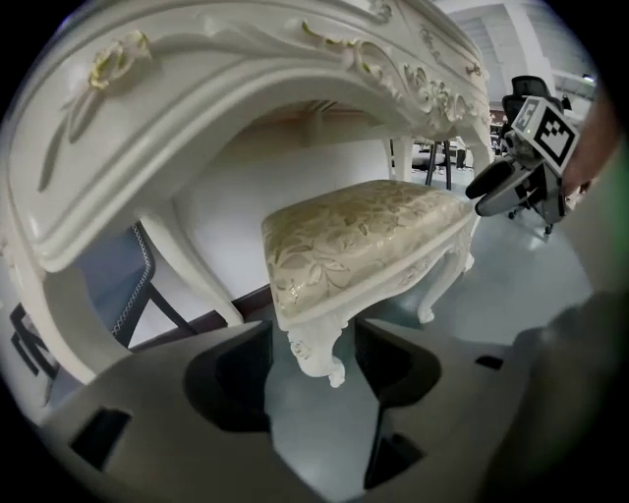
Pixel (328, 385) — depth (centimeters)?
27.0cm
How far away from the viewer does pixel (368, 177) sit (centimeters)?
49.8cm
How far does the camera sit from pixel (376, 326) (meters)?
0.078m
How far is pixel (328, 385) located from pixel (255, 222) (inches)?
18.1in
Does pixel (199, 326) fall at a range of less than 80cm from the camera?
Yes
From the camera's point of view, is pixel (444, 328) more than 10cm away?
Yes
